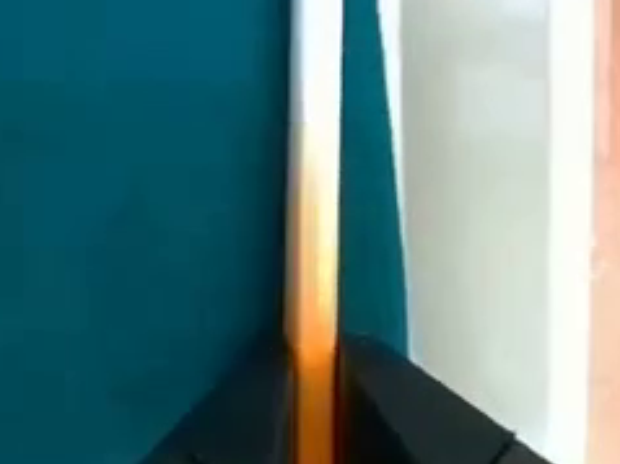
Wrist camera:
1. Need depth of the spot at pixel (9, 283) from the camera.
(a) 14.6 cm (b) 9.5 cm
b
2. How far is the spot at pixel (123, 107) from where the picture was taken?
(a) 10.2 cm (b) 16.5 cm
a
3. How far is the spot at pixel (310, 452) located from the spot at pixel (180, 395)?
(a) 5.0 cm (b) 1.3 cm (c) 2.5 cm
c
4. In this picture, how far from the camera is the spot at pixel (182, 255)?
(a) 10.9 cm (b) 3.5 cm (c) 2.0 cm (d) 6.2 cm
a
5. please estimate depth for the spot at pixel (180, 3)
(a) 16.5 cm (b) 10.5 cm
b
6. Distance of the spot at pixel (188, 79) from the lens?
(a) 80.2 cm (b) 41.0 cm (c) 21.0 cm (d) 10.7 cm
d
